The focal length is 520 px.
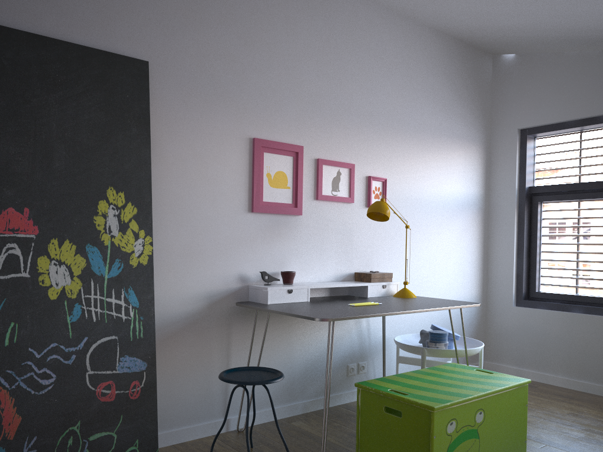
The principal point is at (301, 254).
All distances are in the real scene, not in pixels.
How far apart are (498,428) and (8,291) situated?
2318 millimetres

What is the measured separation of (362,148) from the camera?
367 cm

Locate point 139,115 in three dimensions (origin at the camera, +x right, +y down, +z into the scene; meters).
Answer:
(-0.81, -0.69, 2.60)

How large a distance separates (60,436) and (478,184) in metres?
3.75

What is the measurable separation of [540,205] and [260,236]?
8.79 feet

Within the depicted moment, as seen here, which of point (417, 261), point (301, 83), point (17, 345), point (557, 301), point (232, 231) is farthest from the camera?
point (557, 301)

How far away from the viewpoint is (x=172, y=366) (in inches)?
111

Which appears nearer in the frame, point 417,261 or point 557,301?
point 417,261

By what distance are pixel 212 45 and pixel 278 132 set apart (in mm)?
629

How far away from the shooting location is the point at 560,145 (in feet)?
14.3

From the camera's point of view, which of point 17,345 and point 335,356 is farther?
point 335,356

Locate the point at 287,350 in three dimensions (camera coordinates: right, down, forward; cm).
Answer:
(-9, 61, 330)

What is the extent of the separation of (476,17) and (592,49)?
3.37 ft

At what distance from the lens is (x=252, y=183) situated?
310cm

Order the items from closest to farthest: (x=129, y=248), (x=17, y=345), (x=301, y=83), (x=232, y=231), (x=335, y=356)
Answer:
(x=17, y=345) < (x=129, y=248) < (x=232, y=231) < (x=301, y=83) < (x=335, y=356)

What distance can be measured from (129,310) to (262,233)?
0.97 meters

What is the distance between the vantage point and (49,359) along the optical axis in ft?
7.43

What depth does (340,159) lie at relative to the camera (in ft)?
11.6

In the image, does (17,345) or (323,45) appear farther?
(323,45)

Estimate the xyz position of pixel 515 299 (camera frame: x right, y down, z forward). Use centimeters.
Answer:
(186, 39, 452)

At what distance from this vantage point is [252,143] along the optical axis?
310 centimetres

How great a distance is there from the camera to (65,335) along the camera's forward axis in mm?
2311

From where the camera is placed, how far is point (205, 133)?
2.90 metres
